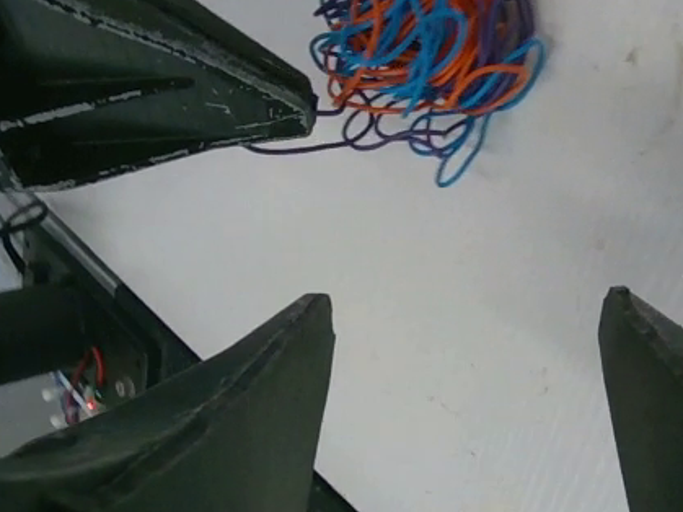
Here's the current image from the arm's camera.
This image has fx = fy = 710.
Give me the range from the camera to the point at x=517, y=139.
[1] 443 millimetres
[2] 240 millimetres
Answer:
2
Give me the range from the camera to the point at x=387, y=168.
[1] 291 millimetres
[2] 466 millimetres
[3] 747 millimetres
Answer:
1
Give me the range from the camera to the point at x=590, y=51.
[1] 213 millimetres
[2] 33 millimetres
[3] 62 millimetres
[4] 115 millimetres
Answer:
1
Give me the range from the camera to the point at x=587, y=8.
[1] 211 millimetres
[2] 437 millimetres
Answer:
1
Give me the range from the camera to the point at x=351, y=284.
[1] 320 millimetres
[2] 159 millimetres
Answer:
1
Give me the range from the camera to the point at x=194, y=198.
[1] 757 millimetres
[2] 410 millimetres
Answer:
2
